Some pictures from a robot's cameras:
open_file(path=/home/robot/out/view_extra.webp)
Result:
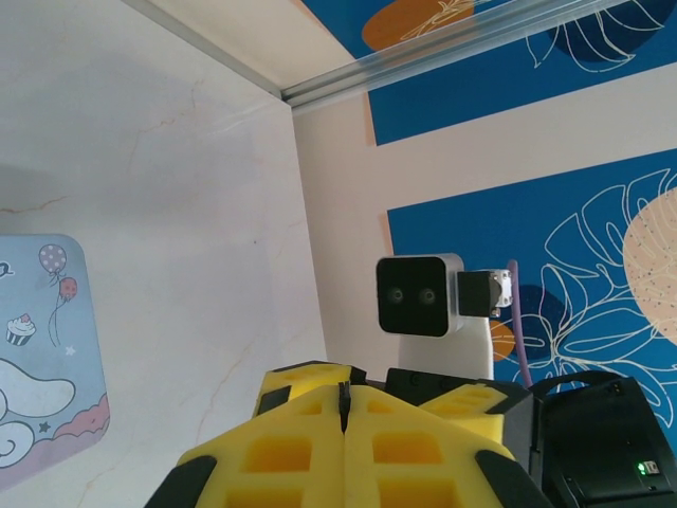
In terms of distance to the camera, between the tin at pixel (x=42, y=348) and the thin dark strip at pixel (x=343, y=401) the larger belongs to the tin.
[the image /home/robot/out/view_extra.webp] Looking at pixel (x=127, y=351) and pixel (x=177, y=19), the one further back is pixel (x=177, y=19).
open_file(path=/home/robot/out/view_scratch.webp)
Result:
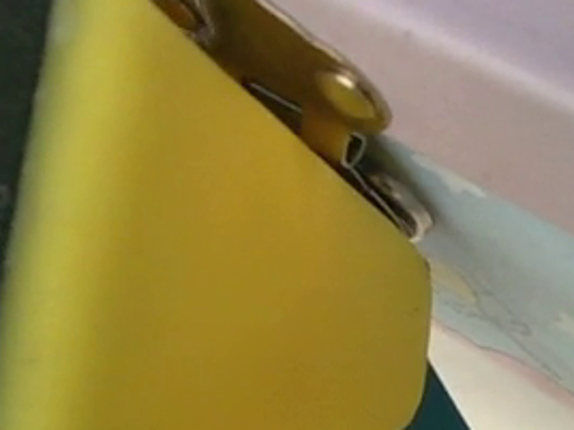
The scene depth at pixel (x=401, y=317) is 2.8 inches.
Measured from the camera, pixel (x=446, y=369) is 6.3 inches away.
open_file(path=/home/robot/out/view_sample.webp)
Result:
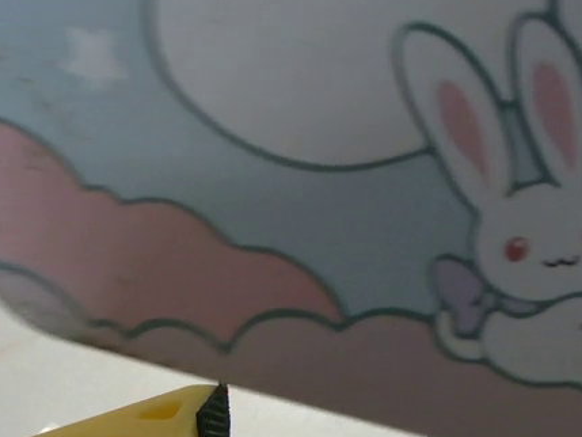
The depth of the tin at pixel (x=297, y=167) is 2.0 inches.
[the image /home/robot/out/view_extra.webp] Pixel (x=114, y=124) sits 15.2 inches from the camera.
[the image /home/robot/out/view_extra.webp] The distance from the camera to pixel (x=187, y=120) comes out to 18.9 inches.
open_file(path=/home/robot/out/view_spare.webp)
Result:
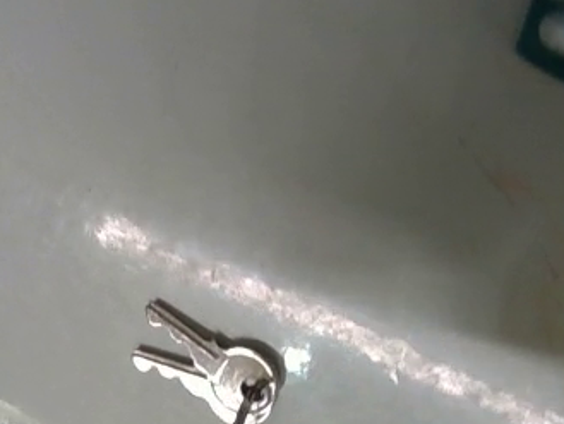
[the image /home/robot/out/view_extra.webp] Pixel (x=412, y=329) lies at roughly 8.4 inches from the camera.
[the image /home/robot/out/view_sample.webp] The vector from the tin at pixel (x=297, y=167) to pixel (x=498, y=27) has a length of 0.8 inches.
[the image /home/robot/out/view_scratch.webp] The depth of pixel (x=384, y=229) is 2.6 inches.
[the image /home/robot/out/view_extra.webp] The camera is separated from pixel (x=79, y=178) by 13.6 inches.
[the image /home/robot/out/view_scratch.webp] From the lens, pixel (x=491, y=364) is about 6.1 inches away.
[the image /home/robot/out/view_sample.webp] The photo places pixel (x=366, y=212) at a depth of 2.0 inches.
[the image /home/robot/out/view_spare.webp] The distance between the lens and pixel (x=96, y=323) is 5.4 inches.
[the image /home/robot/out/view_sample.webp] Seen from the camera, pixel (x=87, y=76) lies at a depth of 2.1 inches.
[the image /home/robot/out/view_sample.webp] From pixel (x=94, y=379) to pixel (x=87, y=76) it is 5.2 inches.
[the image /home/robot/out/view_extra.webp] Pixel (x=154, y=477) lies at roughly 14.3 inches from the camera.
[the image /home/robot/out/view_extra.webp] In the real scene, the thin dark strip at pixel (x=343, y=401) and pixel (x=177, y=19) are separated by 21.7 inches, point to point.
